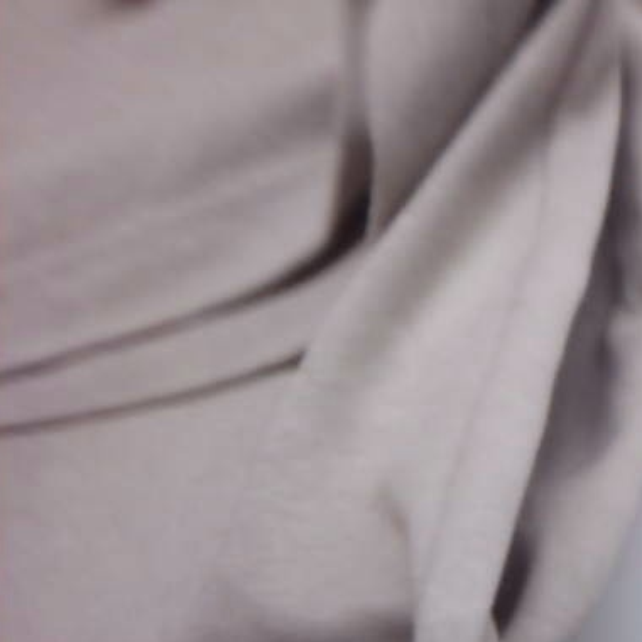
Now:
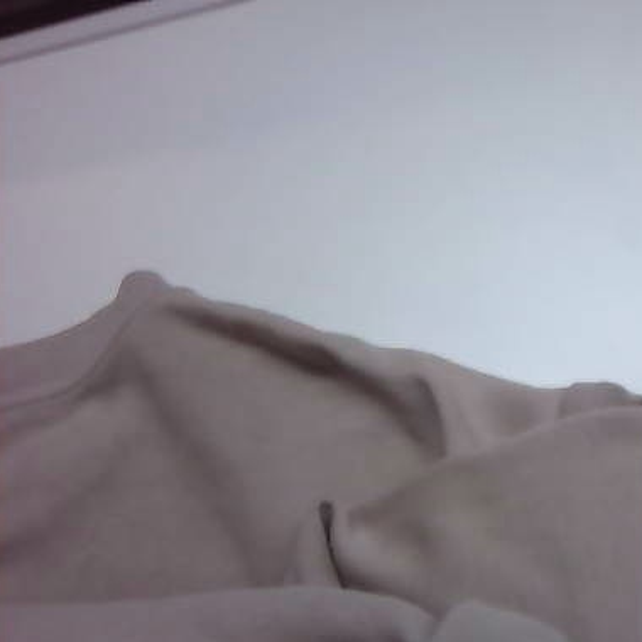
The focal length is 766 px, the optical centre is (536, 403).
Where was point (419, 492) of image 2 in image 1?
out of view
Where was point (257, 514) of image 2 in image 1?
out of view
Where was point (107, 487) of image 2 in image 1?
out of view
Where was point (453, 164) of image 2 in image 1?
out of view
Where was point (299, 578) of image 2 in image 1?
out of view
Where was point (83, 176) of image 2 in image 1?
out of view
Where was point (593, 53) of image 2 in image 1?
out of view
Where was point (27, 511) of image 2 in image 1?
out of view
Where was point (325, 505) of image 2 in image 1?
out of view
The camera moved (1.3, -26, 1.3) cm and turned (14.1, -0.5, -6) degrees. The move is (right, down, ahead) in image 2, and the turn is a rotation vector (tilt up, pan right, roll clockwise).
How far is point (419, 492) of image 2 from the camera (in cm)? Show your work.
In image 1: out of view, so can't triangulate
Estimated depth ~ 24.6 cm
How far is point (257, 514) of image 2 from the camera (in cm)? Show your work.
In image 1: out of view, so can't triangulate
Estimated depth ~ 26.1 cm
